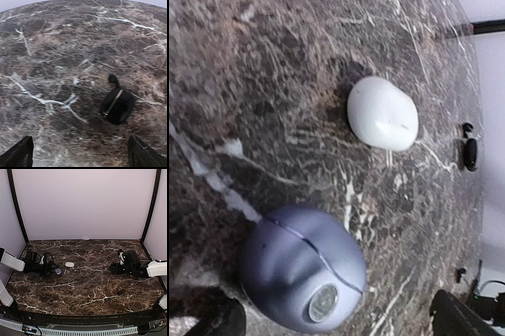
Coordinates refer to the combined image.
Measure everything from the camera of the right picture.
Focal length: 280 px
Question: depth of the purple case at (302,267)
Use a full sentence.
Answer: From the viewpoint of this photo, the purple case at (302,267) is 91 mm away.

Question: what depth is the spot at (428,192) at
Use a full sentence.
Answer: The camera is separated from the spot at (428,192) by 277 mm.

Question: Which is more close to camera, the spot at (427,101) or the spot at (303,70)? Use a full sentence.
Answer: Between the spot at (303,70) and the spot at (427,101), the nearer to the camera turns out to be the spot at (303,70).

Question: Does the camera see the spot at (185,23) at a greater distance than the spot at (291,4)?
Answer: No.

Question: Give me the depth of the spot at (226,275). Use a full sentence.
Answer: The estimated depth of the spot at (226,275) from the camera is 94 mm.

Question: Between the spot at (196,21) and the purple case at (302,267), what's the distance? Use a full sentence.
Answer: The spot at (196,21) and the purple case at (302,267) sit about 94 mm from each other.

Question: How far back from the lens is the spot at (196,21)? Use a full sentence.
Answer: From the lens, the spot at (196,21) is about 81 mm away.

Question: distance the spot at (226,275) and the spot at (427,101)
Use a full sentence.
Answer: Between the spot at (226,275) and the spot at (427,101), the distance is 250 mm.

